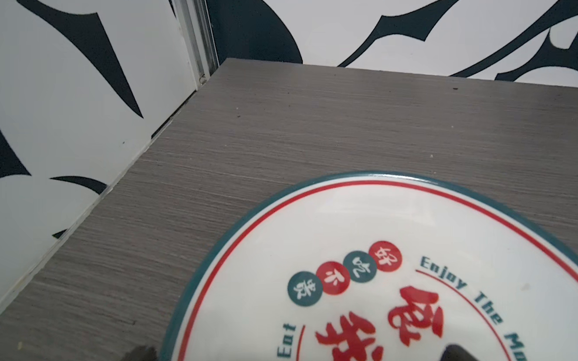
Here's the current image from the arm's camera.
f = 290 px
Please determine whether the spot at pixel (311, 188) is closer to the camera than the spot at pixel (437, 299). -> no
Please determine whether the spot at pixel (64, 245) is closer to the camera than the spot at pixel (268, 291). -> no
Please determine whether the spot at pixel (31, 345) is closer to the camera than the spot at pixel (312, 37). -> yes
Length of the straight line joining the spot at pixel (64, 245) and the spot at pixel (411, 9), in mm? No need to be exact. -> 432
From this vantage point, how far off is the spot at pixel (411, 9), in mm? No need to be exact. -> 375
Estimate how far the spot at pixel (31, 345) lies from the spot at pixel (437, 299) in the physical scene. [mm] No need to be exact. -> 225
